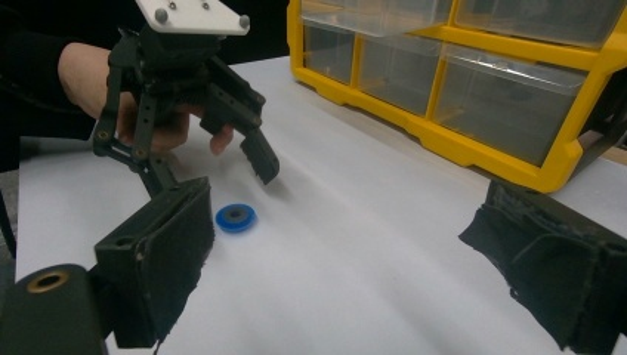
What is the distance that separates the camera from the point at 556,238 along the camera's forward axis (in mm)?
70

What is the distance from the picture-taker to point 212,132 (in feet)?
0.879

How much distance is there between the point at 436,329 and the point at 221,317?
4.70 inches

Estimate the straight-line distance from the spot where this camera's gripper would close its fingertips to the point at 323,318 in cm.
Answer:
9.9

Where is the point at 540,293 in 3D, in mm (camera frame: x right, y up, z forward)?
(53, -27, 75)

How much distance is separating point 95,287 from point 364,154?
291 millimetres

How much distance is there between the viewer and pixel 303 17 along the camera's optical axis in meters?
0.328

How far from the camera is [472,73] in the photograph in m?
0.291

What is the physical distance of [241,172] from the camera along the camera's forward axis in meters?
0.301

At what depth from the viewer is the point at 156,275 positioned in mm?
67

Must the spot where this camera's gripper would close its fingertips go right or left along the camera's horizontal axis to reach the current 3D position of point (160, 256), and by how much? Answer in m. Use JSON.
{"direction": "left", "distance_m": 0.041}

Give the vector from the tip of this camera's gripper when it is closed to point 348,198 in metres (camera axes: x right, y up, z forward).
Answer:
(0.021, -0.012, 0.159)

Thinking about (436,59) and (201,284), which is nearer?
(201,284)

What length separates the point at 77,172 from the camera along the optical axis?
0.968ft

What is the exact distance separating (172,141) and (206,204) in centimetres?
19.2

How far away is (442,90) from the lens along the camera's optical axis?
12.69 inches

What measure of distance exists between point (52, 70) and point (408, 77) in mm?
335

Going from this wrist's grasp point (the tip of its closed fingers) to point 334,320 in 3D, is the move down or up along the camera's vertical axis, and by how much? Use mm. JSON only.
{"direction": "down", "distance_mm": 73}

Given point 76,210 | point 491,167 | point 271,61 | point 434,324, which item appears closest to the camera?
point 434,324

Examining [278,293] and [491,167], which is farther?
[491,167]

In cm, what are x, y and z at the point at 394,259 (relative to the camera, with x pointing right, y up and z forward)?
(5.5, -5.6, 21.7)

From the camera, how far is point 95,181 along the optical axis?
0.284 meters

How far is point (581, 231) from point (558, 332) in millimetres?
23

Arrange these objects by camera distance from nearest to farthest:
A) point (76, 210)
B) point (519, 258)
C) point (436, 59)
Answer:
point (519, 258) → point (76, 210) → point (436, 59)

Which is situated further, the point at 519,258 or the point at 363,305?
the point at 363,305

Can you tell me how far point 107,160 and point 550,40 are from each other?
0.394 meters

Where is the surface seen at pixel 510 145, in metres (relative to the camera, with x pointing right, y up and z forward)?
(0.177, 0.028, 0.285)
